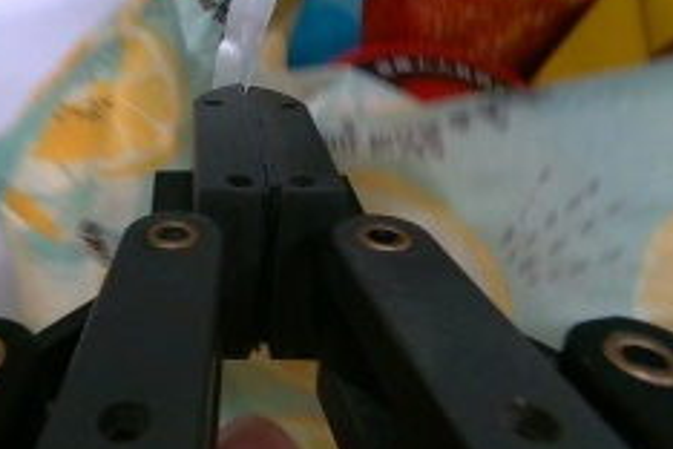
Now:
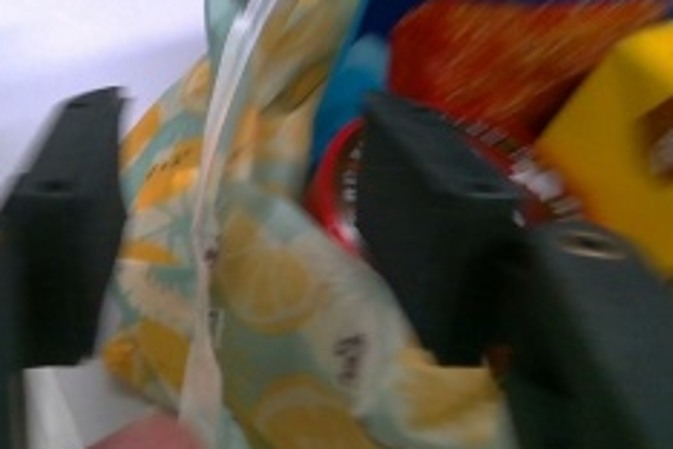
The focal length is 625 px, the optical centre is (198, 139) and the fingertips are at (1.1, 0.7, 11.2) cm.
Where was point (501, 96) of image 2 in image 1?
[493, 31]
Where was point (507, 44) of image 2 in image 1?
out of view
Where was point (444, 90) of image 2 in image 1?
[428, 27]
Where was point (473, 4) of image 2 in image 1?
out of view
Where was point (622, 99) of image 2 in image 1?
[640, 25]
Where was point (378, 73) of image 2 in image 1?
[352, 12]
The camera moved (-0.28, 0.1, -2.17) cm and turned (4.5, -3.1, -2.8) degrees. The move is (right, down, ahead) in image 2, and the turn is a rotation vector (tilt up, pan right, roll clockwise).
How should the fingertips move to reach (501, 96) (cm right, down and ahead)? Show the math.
Match in image 1: (493, 31)
Lens distortion: small
Without the rotation = (493, 31) rotated by (-4.5, 3.1, 2.8) degrees = (536, 94)
Disparity in x = 536 - 501 = 35 px
Pixels from centre = 536 - 198 = 338 px
Depth = (focal length * move right - pixels from centre * move ahead) / disparity = (625 * (-0.28) - 338 * (-2.17)) / 35 = (-175 - (-733.46)) / 35 = 558.46 / 35 = 16.0 cm
Right of the camera = (x - centre x) * depth / focal length = (501 - 198) * 16.0 / 625 = 7.8 cm
Down from the camera = (y - centre y) * depth / focal length = (96 - 139) * 16.0 / 625 = -1.1 cm
From the fingertips = (right, down, depth) - fingertips = (7.8, -1.1, 16.0) - (1.1, 0.7, 11.2) = (6.7, -1.8, 4.8) cm
Is that point where the fingertips would close? no
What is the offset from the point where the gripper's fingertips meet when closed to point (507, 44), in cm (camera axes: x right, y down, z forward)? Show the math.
Match in image 1: out of view, so can't triangulate
Depth by eye ≈ 14.9 cm
Right of the camera = (x - centre x) * depth / focal length = (507 - 198) * 14.9 / 625 = 7.4 cm
Down from the camera = (y - centre y) * depth / focal length = (44 - 139) * 14.9 / 625 = -2.3 cm
From the fingertips = (right, down, depth) - fingertips = (7.4, -2.3, 14.9) - (1.1, 0.7, 11.2) = (6.3, -3.0, 3.7) cm
Is that point where the fingertips would close? no
